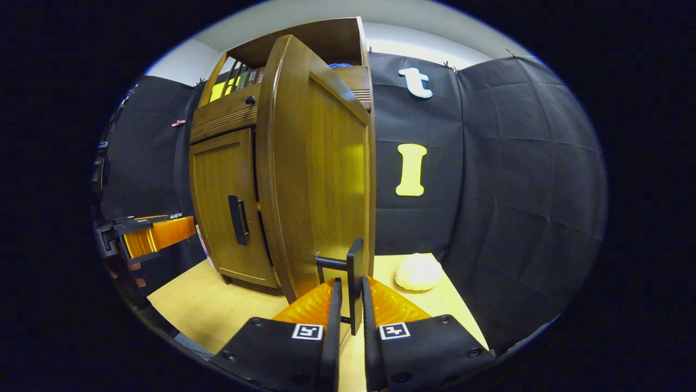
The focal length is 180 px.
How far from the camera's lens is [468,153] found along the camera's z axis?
483 mm

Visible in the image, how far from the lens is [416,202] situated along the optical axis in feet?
1.75

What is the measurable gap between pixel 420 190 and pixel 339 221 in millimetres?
442

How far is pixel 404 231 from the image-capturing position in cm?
55.7

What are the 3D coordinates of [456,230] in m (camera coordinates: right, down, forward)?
(0.392, 0.126, 0.540)

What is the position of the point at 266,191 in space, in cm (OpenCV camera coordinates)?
(-4.2, -0.5, 8.1)

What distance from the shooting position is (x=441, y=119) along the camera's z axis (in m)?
0.48

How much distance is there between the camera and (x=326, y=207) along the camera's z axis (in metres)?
0.13

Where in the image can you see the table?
[217, 305]

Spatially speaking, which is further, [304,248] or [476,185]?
[476,185]

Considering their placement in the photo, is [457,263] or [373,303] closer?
[373,303]

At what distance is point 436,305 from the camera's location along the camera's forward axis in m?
0.24

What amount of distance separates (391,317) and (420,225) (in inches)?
20.84

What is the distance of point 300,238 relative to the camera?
10.1 centimetres

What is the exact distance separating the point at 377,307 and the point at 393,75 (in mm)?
683

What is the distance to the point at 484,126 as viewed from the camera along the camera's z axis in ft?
1.29

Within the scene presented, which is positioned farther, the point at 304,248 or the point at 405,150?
the point at 405,150

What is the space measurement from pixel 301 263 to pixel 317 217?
0.04 meters
